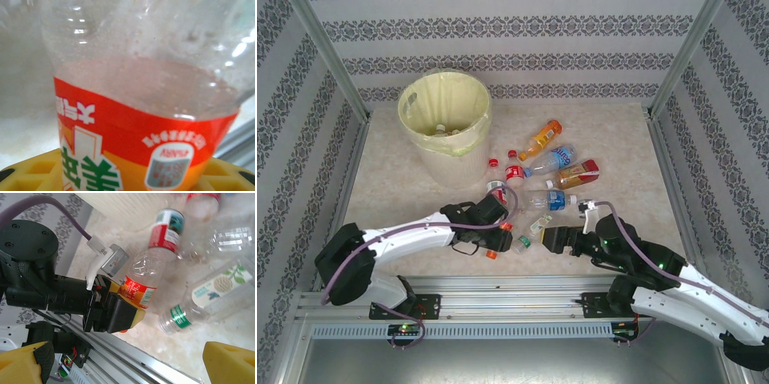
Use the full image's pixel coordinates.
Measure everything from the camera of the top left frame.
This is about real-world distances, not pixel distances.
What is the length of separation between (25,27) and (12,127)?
80 millimetres

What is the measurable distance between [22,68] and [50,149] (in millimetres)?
73

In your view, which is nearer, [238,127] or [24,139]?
[24,139]

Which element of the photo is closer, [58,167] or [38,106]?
[58,167]

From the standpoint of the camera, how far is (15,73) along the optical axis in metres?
0.121

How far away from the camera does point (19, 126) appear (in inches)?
5.05

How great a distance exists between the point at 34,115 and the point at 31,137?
0.020 m

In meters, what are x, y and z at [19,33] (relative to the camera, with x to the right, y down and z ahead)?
(-0.080, -0.048, 0.118)

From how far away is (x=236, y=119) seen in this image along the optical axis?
193 millimetres

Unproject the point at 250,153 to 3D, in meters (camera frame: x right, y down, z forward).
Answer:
(0.171, 0.077, 0.210)

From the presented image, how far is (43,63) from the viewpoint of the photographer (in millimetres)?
125

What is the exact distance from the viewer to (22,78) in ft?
0.404

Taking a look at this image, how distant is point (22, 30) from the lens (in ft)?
0.387

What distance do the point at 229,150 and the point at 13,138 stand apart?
239 mm

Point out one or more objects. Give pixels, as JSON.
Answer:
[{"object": "orange-labelled bottle", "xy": [135, 135]}]

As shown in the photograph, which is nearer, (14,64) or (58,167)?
(58,167)

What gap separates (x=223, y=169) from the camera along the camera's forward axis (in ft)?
0.210

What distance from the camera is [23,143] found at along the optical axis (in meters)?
0.131
